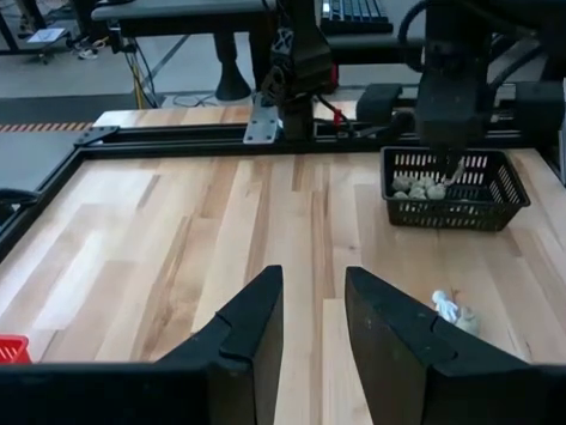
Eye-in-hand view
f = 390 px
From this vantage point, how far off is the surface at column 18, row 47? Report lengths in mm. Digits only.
3767
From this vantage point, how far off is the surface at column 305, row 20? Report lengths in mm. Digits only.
511
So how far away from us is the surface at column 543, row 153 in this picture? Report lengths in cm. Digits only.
56.6
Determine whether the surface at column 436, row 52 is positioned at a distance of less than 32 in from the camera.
yes
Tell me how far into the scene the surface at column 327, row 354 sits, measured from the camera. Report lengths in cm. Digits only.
35.5
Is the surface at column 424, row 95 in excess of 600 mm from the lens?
no
